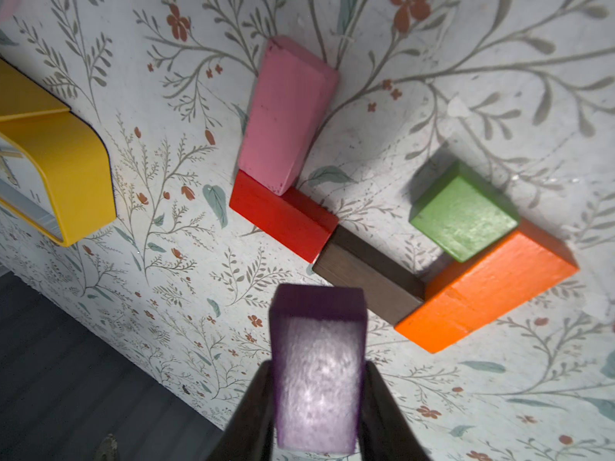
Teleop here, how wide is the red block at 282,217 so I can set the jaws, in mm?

about 31 mm

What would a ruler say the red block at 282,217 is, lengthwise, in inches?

about 2.4 in

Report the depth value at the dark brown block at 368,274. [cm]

about 14.6 cm

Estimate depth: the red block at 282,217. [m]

about 0.147 m

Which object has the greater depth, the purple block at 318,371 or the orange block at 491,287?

the orange block

